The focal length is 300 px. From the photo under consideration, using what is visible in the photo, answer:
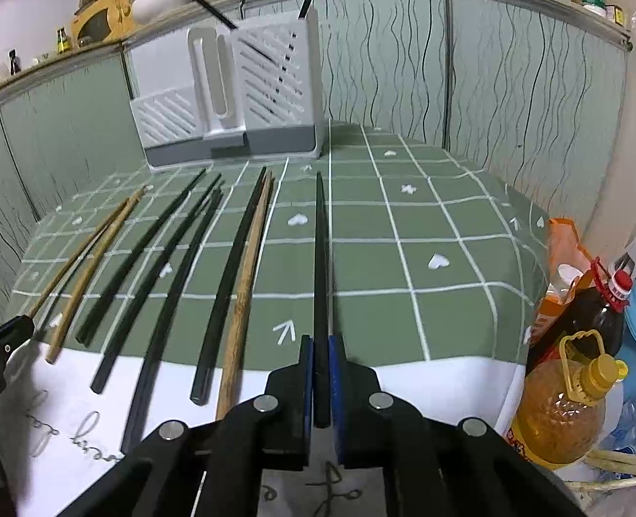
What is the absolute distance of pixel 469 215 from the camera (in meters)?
0.224

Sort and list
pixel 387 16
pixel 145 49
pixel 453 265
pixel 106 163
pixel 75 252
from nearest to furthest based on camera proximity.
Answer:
pixel 453 265 < pixel 75 252 < pixel 145 49 < pixel 387 16 < pixel 106 163

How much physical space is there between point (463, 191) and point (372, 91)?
43.0 cm

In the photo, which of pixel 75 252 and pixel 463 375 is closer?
pixel 463 375

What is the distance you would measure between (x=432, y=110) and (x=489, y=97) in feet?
0.423

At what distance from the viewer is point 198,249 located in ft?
0.707

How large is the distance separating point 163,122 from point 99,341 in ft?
0.910

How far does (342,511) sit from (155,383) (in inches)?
4.40

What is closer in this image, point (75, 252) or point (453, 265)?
point (453, 265)

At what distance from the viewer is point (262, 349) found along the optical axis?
0.151 m

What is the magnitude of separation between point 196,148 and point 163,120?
0.060 m

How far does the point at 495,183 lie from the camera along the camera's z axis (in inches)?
10.07

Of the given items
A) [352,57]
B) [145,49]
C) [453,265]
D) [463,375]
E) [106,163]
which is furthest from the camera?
[106,163]

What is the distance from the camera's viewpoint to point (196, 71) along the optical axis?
275 mm

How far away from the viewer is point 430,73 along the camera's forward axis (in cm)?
49.6

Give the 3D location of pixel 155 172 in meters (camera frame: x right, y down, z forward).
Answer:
(-0.222, -0.120, 0.361)

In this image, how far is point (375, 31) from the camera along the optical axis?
47.5 cm

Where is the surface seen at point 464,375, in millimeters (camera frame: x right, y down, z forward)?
(71, 56, 126)

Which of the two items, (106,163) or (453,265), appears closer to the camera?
(453,265)

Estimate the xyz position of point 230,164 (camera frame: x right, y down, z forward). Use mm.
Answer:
(-104, -112, 337)

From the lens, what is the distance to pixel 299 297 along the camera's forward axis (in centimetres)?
17.5

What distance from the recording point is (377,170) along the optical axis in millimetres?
298

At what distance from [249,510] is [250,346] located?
11.6cm
